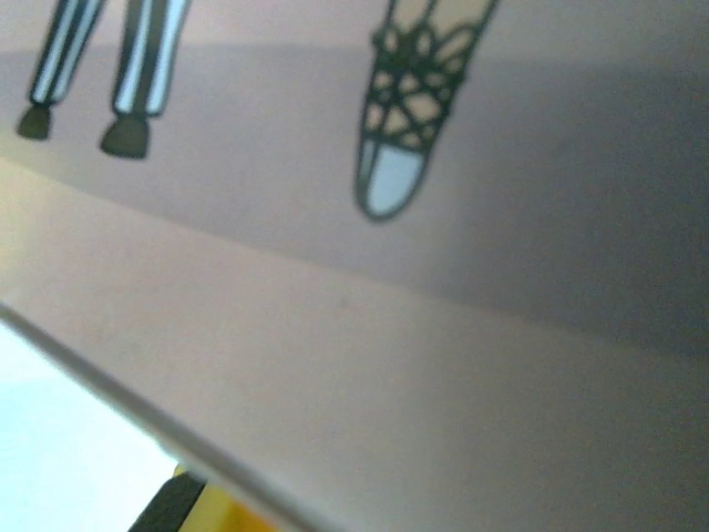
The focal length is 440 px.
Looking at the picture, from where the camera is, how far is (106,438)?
164 millimetres

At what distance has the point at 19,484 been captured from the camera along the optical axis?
0.620 feet

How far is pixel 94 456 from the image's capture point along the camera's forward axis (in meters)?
0.167

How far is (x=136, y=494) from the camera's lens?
15.3 centimetres

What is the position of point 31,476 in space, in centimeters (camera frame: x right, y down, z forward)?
(-13.8, 9.0, 18.6)

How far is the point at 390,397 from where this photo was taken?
100mm

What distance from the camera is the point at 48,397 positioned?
18.6 centimetres

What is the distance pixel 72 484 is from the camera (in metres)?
0.171

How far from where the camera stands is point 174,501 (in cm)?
5.7

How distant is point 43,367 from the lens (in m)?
0.189

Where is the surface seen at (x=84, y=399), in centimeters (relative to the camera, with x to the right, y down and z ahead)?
(-10.8, 5.4, 17.3)

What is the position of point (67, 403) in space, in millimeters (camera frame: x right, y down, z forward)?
(-118, 57, 179)
